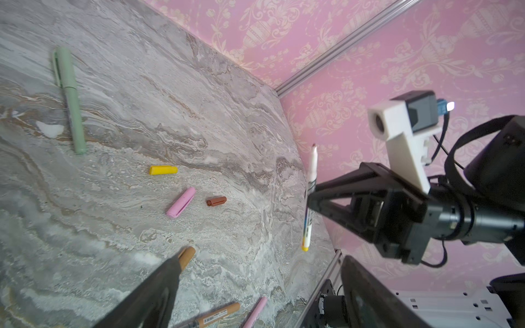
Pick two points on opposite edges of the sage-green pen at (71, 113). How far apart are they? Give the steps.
Real size ≈ 13.9 cm
Endpoints: (59, 46), (79, 154)
Size in the image = √((79 − 59)² + (154 − 46)²) = 110 px
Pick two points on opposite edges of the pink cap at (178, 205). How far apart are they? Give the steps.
Real size ≈ 5.6 cm
Endpoints: (170, 216), (194, 188)
Size in the image = √((194 − 170)² + (216 − 188)²) = 37 px
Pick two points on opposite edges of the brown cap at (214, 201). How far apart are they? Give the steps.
Real size ≈ 3.9 cm
Endpoints: (207, 204), (226, 198)
Size in the image = √((226 − 207)² + (204 − 198)²) = 20 px
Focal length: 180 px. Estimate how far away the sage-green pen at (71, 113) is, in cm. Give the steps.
Depth = focal length × real size / size in the image = 180 × 13.9 / 110 = 22.7 cm
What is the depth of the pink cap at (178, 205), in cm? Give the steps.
Depth = focal length × real size / size in the image = 180 × 5.6 / 37 = 27.2 cm
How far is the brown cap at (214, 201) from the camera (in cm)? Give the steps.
Depth = focal length × real size / size in the image = 180 × 3.9 / 20 = 35.1 cm
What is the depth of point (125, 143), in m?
0.267
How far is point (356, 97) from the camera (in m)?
0.747
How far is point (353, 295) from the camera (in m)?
0.083
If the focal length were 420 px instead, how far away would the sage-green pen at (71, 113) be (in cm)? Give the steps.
Depth = focal length × real size / size in the image = 420 × 13.9 / 110 = 53.1 cm
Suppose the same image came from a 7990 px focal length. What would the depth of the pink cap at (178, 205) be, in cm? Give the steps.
Depth = focal length × real size / size in the image = 7990 × 5.6 / 37 = 1209.3 cm
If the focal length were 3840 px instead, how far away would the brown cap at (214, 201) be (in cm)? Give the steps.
Depth = focal length × real size / size in the image = 3840 × 3.9 / 20 = 748.8 cm
